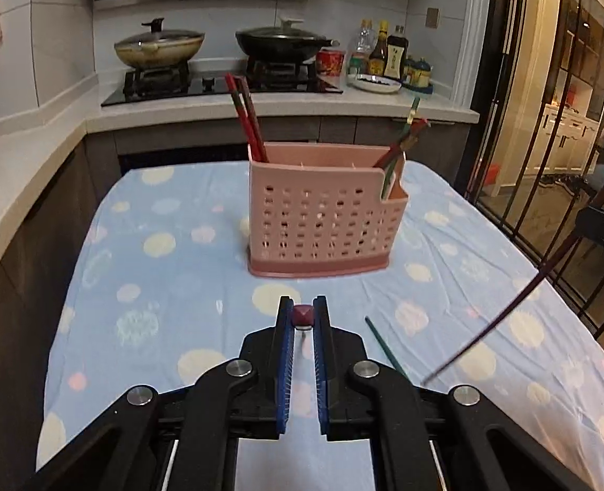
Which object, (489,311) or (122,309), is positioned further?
(489,311)

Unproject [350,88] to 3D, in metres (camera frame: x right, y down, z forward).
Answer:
(0.173, -0.557, 1.054)

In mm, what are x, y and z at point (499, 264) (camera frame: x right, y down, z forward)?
(313, 35, 446)

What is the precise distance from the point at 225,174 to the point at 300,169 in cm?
29.5

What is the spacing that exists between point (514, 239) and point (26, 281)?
55.55 inches

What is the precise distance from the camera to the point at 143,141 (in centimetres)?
77.2

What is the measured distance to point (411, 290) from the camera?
0.391 m

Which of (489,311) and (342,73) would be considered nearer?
(489,311)

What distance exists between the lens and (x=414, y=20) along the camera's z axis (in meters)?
1.207

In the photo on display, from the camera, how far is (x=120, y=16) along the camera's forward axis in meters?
0.912

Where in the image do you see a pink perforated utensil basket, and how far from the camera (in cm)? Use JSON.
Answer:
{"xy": [323, 221], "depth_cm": 35.1}

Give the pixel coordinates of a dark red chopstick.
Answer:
(302, 315)

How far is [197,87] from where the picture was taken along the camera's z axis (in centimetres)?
90.5

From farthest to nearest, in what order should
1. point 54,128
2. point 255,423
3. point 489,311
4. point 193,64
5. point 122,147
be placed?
point 193,64 → point 122,147 → point 54,128 → point 489,311 → point 255,423

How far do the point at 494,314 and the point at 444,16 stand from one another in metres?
1.286

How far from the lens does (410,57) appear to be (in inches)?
47.46

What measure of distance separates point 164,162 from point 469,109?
1.112 metres

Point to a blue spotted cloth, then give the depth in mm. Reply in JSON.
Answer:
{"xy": [176, 279], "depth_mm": 367}

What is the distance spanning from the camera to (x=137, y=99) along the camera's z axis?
0.781 meters

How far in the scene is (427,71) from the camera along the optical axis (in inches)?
45.03
